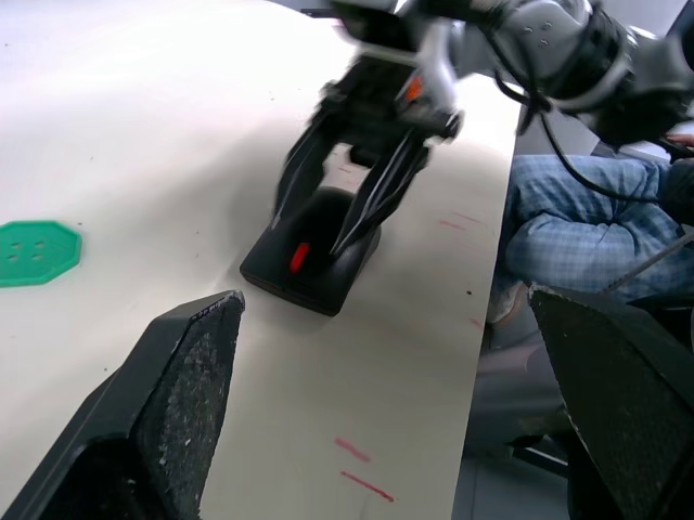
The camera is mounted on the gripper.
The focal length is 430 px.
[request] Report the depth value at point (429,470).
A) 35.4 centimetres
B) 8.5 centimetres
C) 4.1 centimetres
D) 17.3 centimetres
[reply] D) 17.3 centimetres
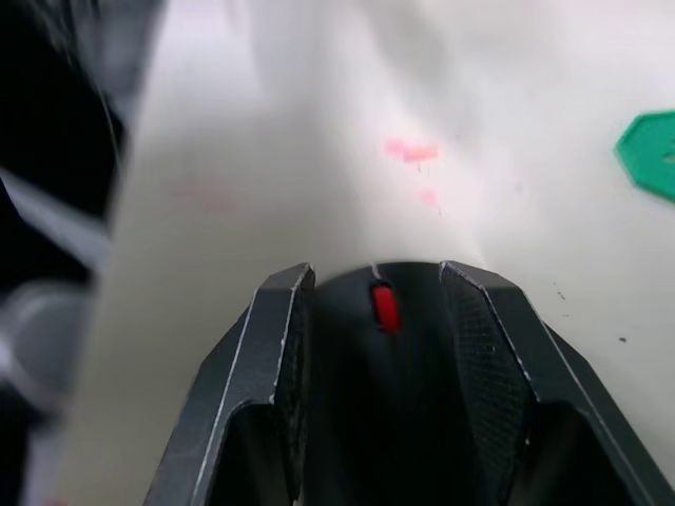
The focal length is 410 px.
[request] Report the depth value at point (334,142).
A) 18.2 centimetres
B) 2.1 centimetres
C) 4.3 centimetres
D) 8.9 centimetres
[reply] A) 18.2 centimetres
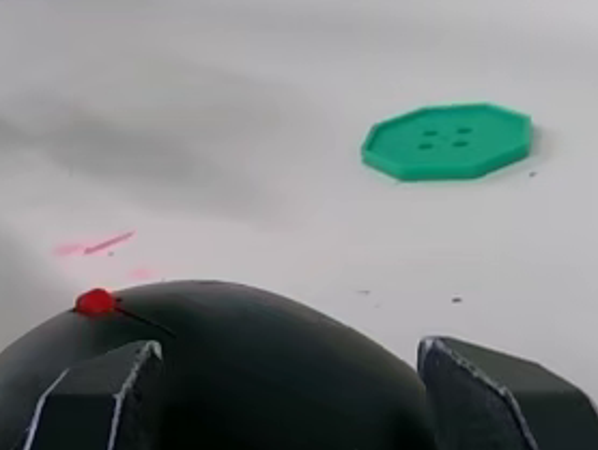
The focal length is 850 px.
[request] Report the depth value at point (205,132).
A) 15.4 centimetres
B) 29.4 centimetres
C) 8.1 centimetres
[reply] B) 29.4 centimetres
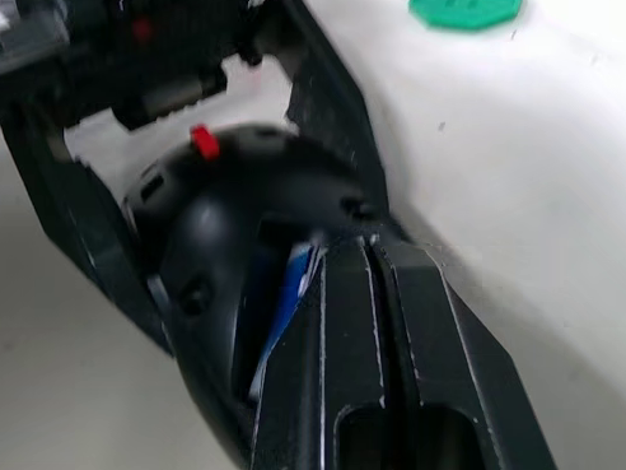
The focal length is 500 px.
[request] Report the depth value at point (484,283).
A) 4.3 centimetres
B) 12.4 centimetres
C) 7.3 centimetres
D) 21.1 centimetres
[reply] B) 12.4 centimetres
